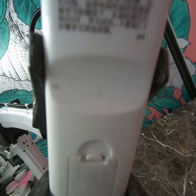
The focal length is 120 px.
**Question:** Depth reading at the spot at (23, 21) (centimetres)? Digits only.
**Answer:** 59.3

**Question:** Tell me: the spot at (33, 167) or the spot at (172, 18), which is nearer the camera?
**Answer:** spot at (33, 167)

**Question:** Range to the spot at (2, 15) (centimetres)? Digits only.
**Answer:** 58.1

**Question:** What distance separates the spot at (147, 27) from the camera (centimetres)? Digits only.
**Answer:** 4.9

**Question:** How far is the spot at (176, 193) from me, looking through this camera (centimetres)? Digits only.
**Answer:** 35.0

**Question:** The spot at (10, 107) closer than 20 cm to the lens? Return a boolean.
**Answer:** false

